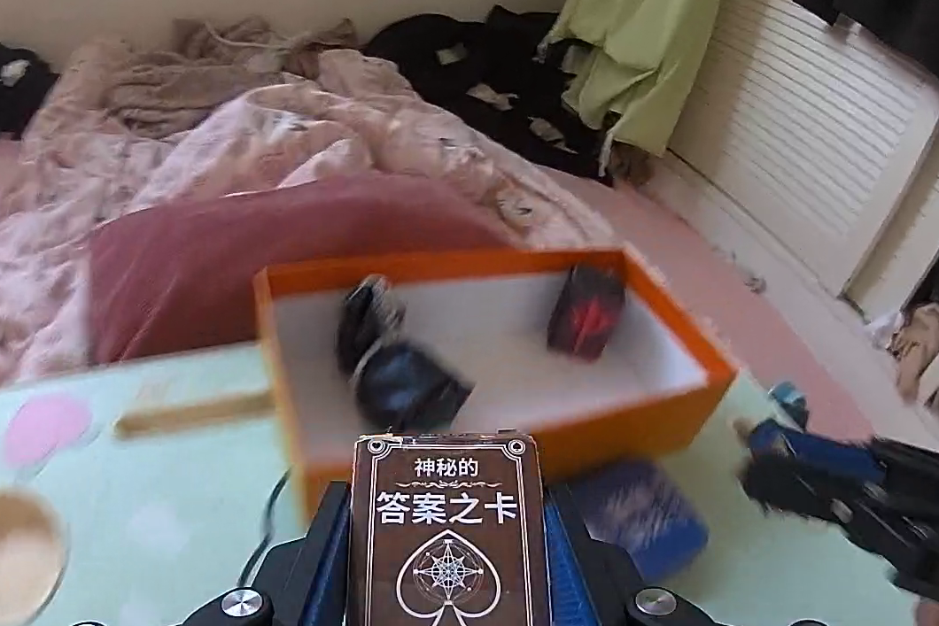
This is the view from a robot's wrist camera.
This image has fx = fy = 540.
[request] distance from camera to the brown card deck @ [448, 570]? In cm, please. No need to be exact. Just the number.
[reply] 10
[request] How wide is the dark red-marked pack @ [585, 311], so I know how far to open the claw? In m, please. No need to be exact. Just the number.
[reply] 0.04
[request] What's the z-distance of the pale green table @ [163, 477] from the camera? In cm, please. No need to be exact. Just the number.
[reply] 24
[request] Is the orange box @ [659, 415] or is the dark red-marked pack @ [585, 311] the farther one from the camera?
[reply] dark red-marked pack
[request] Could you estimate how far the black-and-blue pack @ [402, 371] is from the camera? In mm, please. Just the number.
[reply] 267
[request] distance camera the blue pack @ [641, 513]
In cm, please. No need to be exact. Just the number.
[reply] 25
